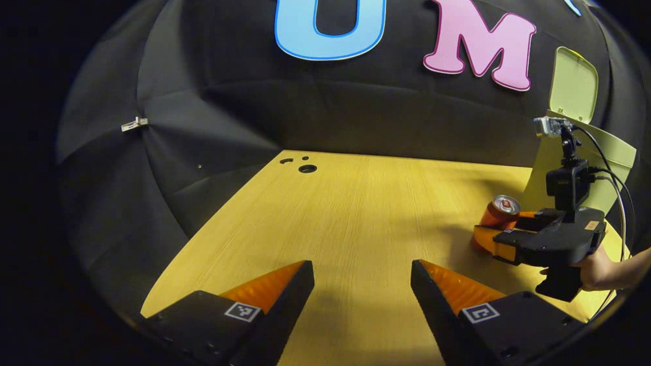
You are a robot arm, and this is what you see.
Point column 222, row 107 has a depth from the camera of 57.6 cm.
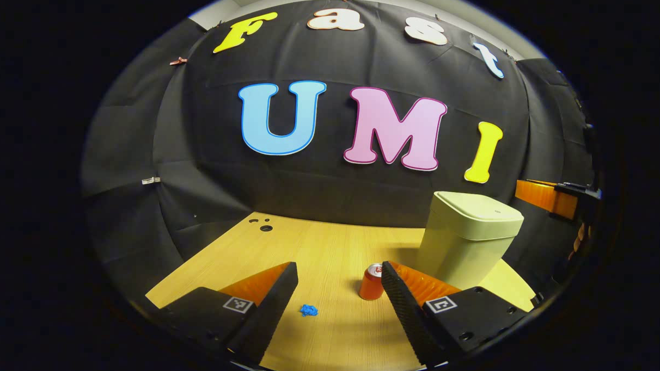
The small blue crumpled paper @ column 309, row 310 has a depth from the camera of 29.7 cm.
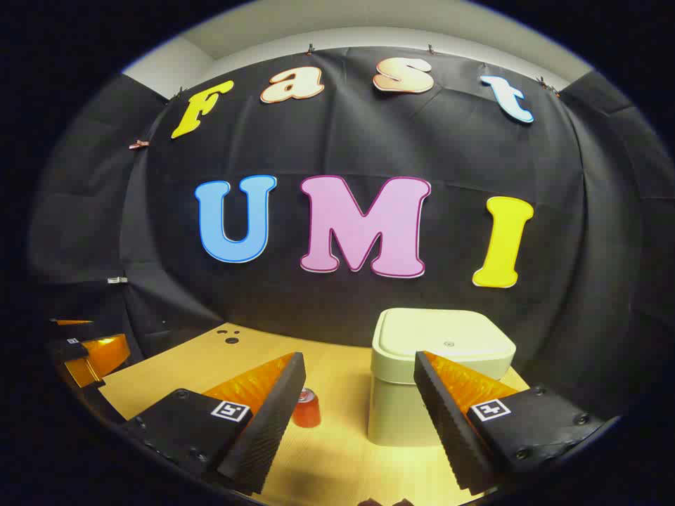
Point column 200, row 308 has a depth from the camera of 82.8 cm.
